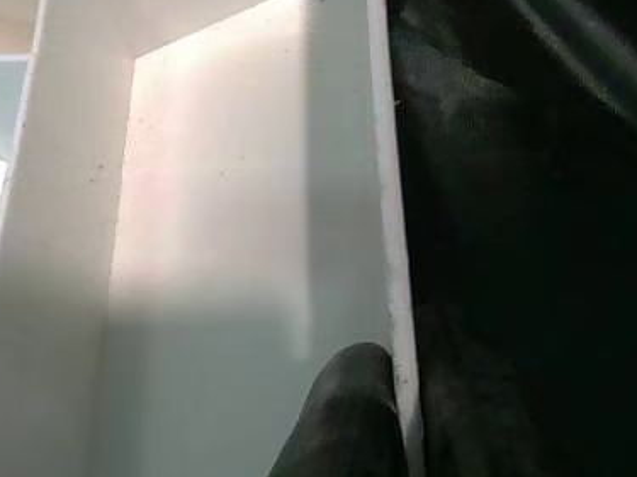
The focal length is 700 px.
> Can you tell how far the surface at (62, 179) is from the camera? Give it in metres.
0.156m
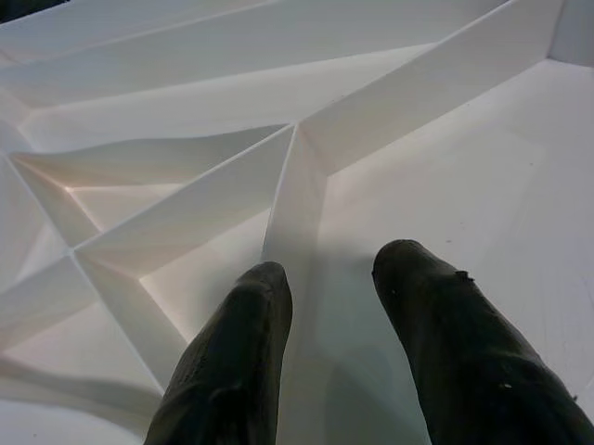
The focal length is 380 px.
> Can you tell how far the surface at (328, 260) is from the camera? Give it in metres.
0.136m
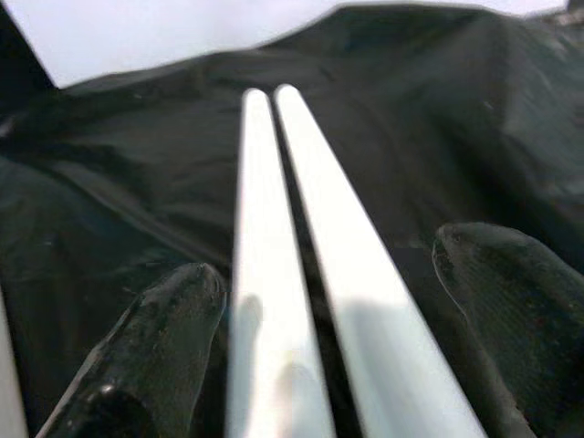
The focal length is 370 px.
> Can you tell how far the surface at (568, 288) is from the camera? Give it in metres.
0.062m
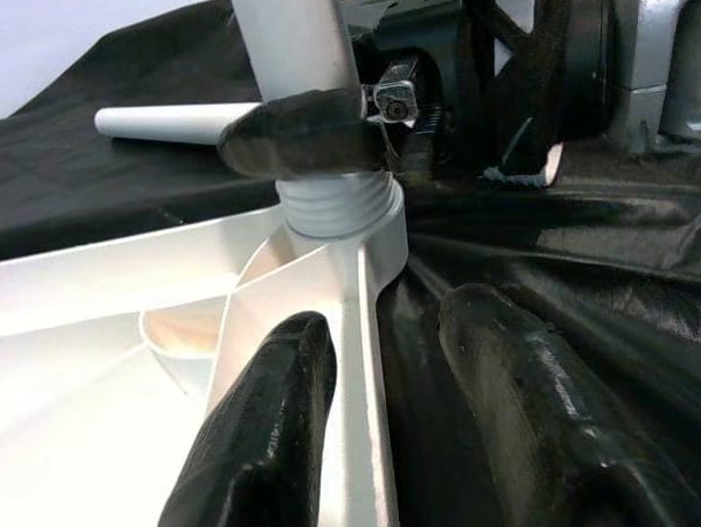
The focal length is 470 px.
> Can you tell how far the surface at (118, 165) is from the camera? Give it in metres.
0.359m
